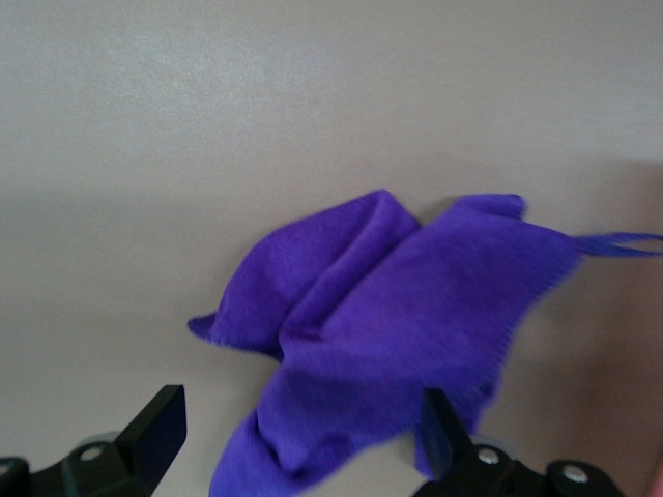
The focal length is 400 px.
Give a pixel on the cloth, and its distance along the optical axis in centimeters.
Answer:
(394,331), 18.6 centimeters

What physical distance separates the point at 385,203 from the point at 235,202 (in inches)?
3.21

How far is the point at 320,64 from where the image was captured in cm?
20.2

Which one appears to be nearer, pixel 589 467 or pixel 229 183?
pixel 589 467

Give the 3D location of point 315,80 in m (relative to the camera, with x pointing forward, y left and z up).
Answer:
(0.204, 0.010, 0.087)

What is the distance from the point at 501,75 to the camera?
19.6cm

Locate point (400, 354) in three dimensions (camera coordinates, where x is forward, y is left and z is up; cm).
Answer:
(18.4, -3.0, -4.8)

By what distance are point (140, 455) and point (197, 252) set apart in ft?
0.417

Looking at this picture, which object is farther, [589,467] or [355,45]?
[355,45]

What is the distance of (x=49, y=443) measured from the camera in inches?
10.12

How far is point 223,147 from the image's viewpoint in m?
0.213

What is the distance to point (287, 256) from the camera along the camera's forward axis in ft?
0.671

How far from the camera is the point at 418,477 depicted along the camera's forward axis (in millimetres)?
242

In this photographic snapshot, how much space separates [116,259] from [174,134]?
3.15 inches

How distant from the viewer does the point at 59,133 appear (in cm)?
21.9

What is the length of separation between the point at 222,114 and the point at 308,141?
48 millimetres

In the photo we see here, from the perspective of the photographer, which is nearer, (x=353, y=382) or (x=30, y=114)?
(x=353, y=382)

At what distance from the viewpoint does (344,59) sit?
0.201 metres
